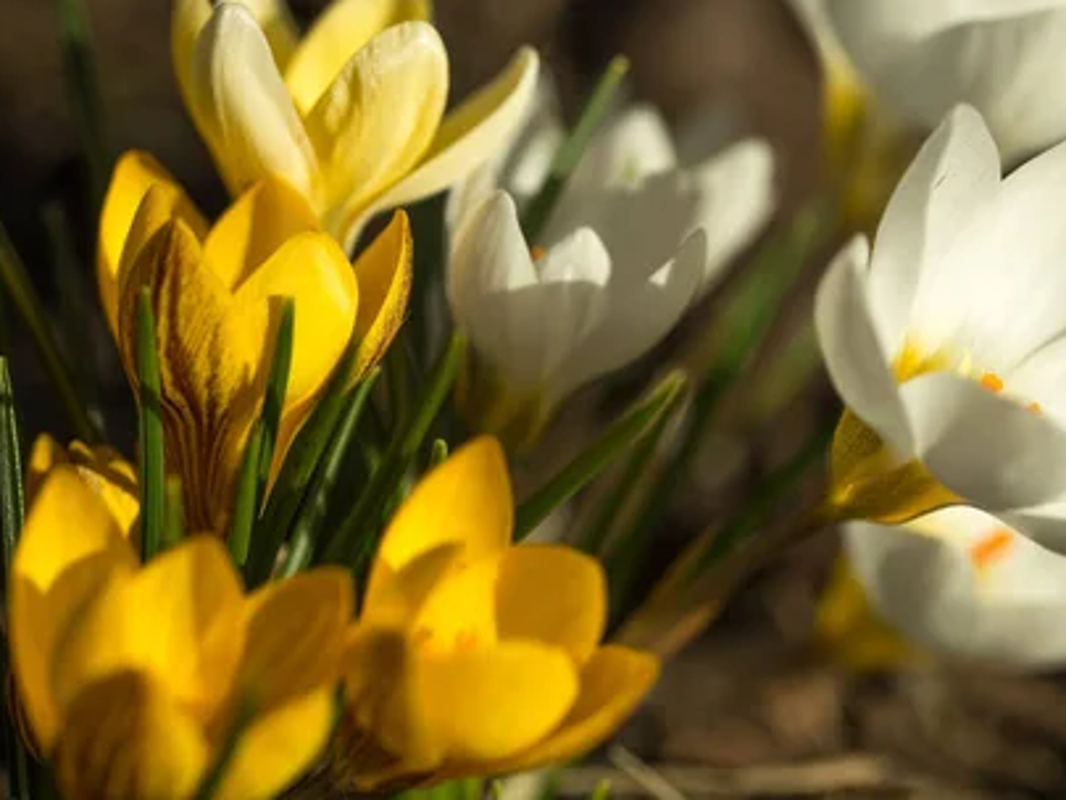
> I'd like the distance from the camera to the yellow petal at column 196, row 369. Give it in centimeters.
26.8
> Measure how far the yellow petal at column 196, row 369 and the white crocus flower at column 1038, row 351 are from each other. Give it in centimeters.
8.7
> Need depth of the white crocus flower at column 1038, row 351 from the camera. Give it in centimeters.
28.9
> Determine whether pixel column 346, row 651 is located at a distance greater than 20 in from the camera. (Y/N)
N.
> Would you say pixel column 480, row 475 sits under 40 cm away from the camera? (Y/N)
Y.
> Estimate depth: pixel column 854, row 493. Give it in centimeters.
28.4
